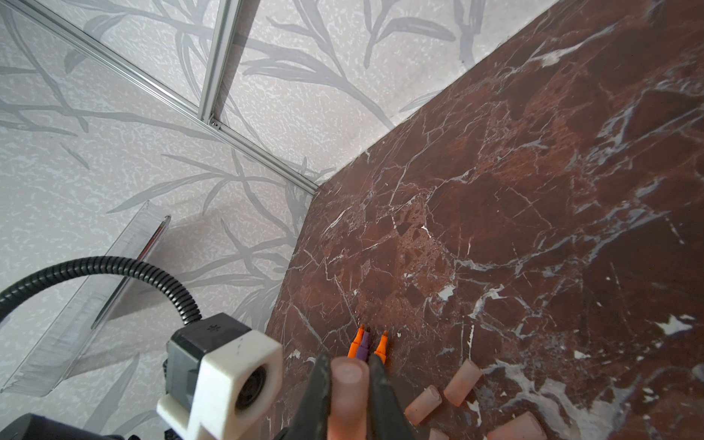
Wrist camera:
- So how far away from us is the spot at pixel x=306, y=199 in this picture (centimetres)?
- It's about 91.3 centimeters away.
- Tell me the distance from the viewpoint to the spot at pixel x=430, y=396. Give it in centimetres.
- 23.8 centimeters from the camera.
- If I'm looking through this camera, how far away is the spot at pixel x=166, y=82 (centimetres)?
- Depth: 68.6 centimeters.
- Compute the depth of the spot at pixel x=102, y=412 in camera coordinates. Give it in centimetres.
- Roughly 50.9 centimeters from the viewpoint.
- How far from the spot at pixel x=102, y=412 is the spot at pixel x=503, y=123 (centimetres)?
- 88.3 centimeters
